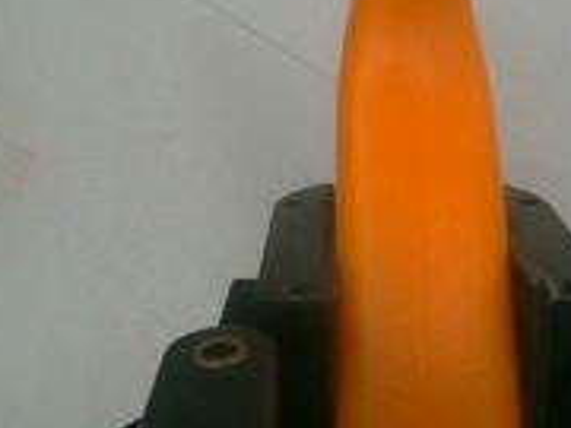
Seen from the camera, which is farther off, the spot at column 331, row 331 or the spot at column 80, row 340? The spot at column 80, row 340.
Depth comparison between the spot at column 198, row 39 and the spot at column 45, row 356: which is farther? The spot at column 198, row 39.
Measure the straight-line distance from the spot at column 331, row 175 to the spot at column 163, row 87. About 8 centimeters.
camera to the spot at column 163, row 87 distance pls About 25 centimeters.
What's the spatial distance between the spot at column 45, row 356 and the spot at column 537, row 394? About 17 centimeters.
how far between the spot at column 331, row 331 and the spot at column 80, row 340 About 15 centimeters.
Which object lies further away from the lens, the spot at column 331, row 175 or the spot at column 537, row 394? The spot at column 331, row 175.
